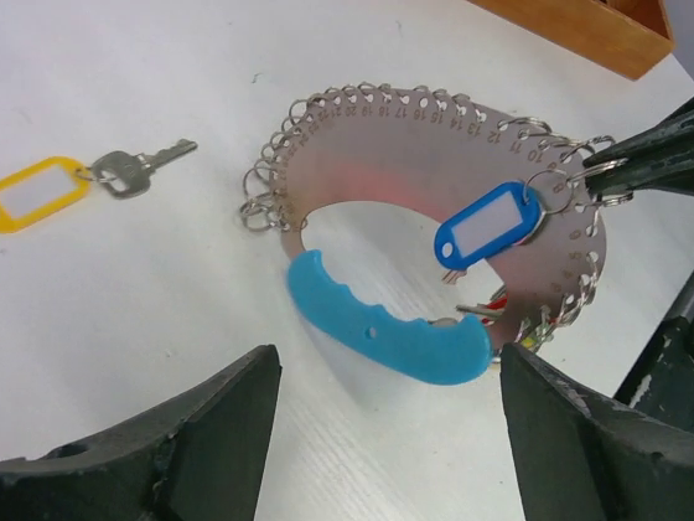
When the yellow tag at (47, 186) is moved to the blue tag at (505, 215), does it go right or left in the photo?
Right

Given the blue tag at (505, 215), is the silver key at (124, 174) left or right of it in the image?
Left

Is the blue tag at (505, 215) too wide for a 1.5 inches grip? (yes/no)
No

